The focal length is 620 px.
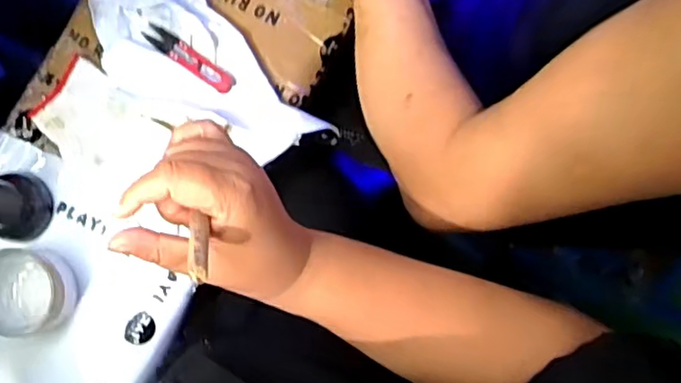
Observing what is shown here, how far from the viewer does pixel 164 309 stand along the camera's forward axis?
0.57 m

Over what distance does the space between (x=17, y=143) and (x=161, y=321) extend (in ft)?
0.76

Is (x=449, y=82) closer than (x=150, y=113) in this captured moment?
Yes

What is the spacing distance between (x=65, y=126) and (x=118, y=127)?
0.05m

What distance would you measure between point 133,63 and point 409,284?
0.36 m

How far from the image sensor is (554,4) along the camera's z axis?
641 mm

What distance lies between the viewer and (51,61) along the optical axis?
0.60m

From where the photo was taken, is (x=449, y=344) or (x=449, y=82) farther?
(x=449, y=82)

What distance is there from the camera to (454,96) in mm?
476

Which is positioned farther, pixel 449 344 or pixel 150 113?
pixel 150 113

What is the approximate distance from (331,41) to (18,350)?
432 millimetres

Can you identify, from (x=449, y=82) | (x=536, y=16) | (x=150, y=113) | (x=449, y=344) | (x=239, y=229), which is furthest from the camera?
(x=536, y=16)

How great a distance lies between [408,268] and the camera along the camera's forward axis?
0.41m

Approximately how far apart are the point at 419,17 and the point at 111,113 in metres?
0.29

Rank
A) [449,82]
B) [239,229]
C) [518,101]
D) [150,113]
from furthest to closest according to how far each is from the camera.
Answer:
[150,113] > [449,82] > [518,101] > [239,229]

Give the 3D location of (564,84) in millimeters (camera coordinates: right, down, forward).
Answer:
(130, -62, 412)

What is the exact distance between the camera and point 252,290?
0.37 m

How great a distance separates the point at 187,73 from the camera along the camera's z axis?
59.7 centimetres

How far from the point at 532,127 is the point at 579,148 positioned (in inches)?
1.26

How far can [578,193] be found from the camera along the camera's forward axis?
415mm

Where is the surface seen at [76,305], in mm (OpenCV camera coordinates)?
(-259, 111, 565)

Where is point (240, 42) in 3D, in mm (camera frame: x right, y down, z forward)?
(-98, -142, 602)

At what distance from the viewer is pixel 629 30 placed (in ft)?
1.26
